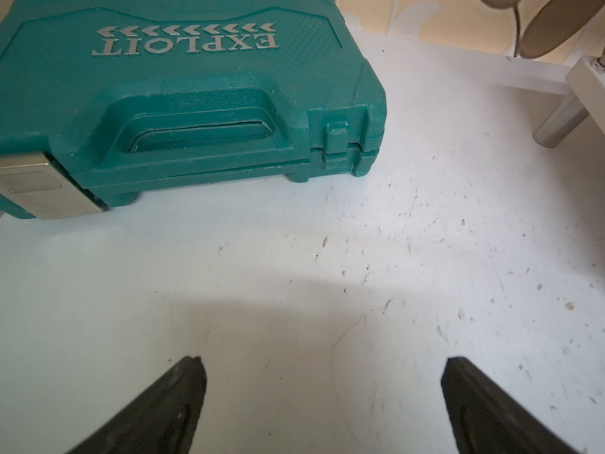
How far back from the lens is the spot at pixel column 343, row 84? In m, please. Number only. -> 0.161
Depth of the spot at pixel column 289, row 54 from the viewer? In m, please. Number only. -> 0.176
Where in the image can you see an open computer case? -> Can't see any open computer case
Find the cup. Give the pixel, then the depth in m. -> Can't see any cup
Point to the tool case, then give the depth in m. -> column 167, row 98, 0.162 m
